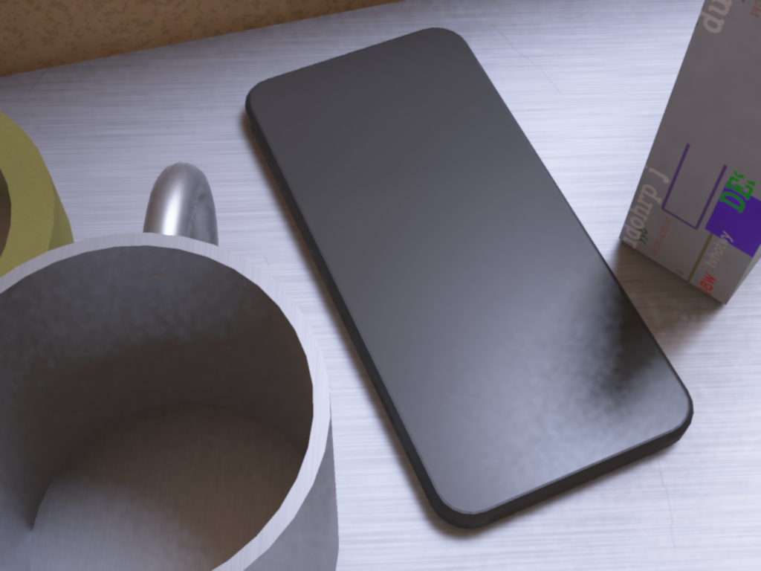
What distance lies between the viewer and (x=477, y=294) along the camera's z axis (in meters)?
0.292

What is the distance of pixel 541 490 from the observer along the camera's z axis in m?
0.265

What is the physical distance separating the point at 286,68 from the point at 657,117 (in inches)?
4.55

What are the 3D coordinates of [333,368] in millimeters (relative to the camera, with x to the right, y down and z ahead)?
(-12, 22, 290)

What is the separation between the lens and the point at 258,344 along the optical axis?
0.237m

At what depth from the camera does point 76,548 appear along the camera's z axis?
26.0 cm

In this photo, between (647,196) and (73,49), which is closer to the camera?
(647,196)

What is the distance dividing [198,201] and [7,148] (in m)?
0.074

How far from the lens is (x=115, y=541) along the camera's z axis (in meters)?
0.261

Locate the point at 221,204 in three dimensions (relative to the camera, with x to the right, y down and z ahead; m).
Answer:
(-0.046, -0.024, 0.317)

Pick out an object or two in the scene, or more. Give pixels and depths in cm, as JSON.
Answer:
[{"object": "mug", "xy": [161, 405], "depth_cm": 27.9}]

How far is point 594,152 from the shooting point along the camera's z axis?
0.328 metres

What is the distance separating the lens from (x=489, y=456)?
0.882 ft

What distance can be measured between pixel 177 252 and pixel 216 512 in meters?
0.078

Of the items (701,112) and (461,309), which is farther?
(461,309)

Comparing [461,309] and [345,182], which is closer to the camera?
[461,309]

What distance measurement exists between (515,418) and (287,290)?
0.239 feet

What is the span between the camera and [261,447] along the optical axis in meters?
0.274
